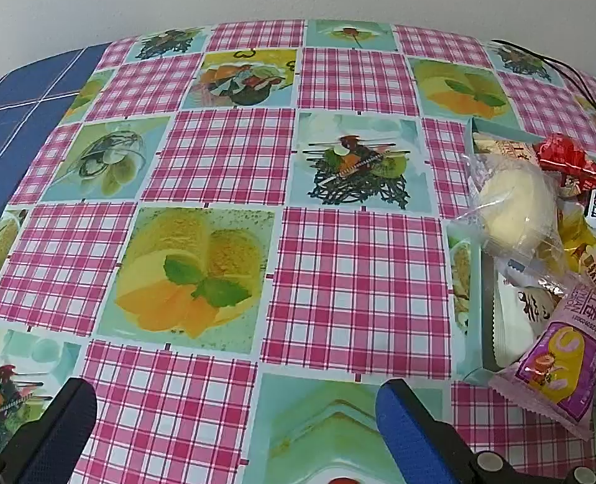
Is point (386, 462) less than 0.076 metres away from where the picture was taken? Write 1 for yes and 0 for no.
0
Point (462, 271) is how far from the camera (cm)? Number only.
25.8
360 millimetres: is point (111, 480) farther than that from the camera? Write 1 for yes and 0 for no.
0
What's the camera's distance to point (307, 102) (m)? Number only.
0.366
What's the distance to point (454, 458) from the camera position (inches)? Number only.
2.8
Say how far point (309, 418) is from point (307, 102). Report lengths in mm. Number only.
291
